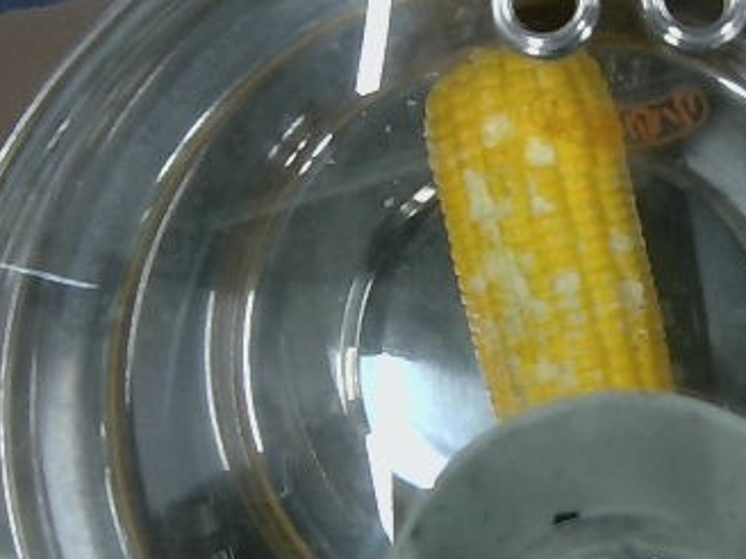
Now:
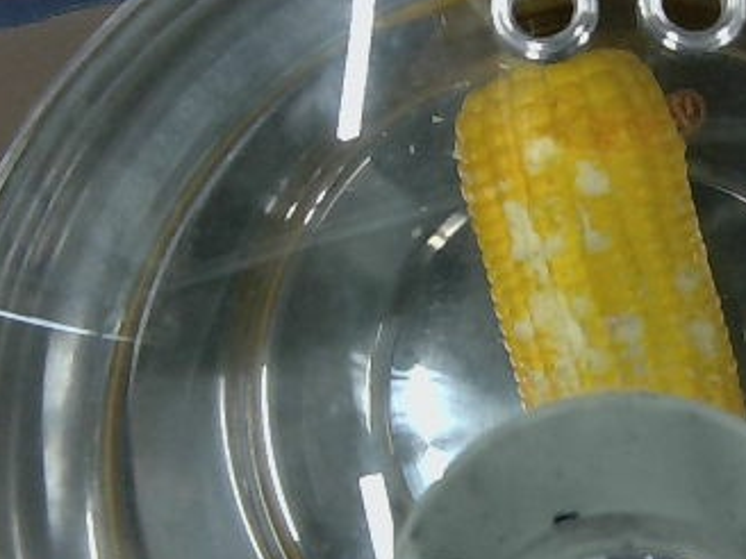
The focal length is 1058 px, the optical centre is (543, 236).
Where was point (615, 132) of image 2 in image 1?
[561, 114]
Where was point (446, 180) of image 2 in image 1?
[418, 156]
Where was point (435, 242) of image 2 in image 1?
[405, 210]
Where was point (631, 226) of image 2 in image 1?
[572, 194]
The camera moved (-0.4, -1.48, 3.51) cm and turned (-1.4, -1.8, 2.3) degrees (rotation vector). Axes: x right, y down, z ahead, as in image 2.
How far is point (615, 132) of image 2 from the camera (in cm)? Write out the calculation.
In image 1: (561, 114)
Lens distortion: small
With the camera's turn undone = (561, 114) rotated by (1.4, 1.8, -2.3) degrees = (589, 86)
Disparity in y = 86 − 132 = -46 px
Pixels from centre = 86 − 236 = -150 px
Depth = (focal length × move down − pixels from centre × move ahead) ÷ disparity = (1058 × (-1.48) − (-150) × 3.51) ÷ (-46) = (-1565.84 − (-526.5)) ÷ (-46) = -1039.34 ÷ (-46) = 22.6 cm
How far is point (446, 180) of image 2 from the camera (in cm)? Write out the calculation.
In image 1: (418, 156)
Lens distortion: small
With the camera's turn undone = (418, 156) rotated by (1.4, 1.8, -2.3) degrees = (448, 135)
Disparity in y = 135 − 180 = -45 px
Pixels from centre = 135 − 236 = -101 px
Depth = (focal length × move down − pixels from centre × move ahead) ÷ disparity = (1058 × (-1.48) − (-101) × 3.51) ÷ (-45) = (-1565.84 − (-354.51)) ÷ (-45) = -1211.33 ÷ (-45) = 26.9 cm
